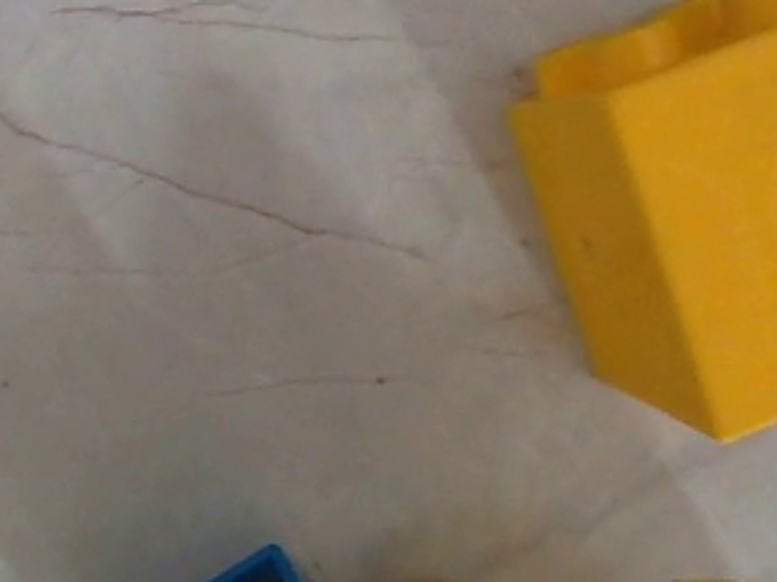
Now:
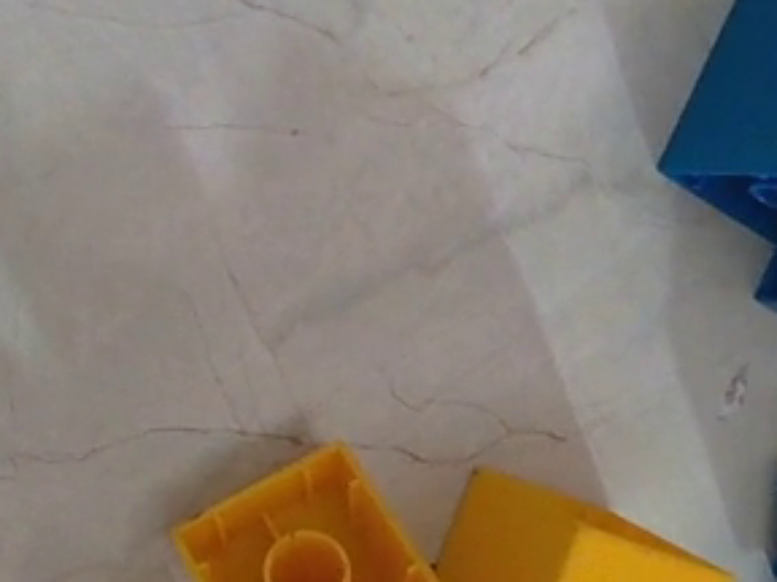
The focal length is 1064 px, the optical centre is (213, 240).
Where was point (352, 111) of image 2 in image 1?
[454, 345]
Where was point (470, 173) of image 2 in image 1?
[625, 403]
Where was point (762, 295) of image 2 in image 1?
out of view
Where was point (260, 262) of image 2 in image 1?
[349, 543]
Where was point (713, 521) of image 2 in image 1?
out of view
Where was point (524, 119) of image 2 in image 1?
hidden
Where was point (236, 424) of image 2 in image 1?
out of view
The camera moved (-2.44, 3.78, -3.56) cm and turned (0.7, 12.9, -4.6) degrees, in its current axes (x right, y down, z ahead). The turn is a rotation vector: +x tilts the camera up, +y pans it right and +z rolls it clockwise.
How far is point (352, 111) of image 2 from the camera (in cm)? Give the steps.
Same point in image 1: (454, 345)
Lens distortion: small
With the camera's turn undone = (454, 345) rotated by (-0.7, -12.9, 4.6) degrees = (201, 365)
Shift in y = 365 - 111 = 254 px
Pixels from centre = 365 - 240 = 125 px
Depth = (focal length * move down - pixels from centre * move ahead) / shift = (1064 * 3.78 - 125 * (-3.56)) / 254 = (4021.92 - (-445)) / 254 = 4466.92 / 254 = 17.6 cm
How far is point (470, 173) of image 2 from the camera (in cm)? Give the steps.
Same point in image 1: (625, 403)
Lens distortion: small
With the camera's turn undone = (625, 403) rotated by (-0.7, -12.9, 4.6) degrees = (355, 428)
Shift in y = 428 - 173 = 255 px
Pixels from centre = 428 - 240 = 188 px
Depth = (focal length * move down - pixels from centre * move ahead) / shift = (1064 * 3.78 - 188 * (-3.56)) / 255 = (4021.92 - (-669.28)) / 255 = 4691.2 / 255 = 18.4 cm
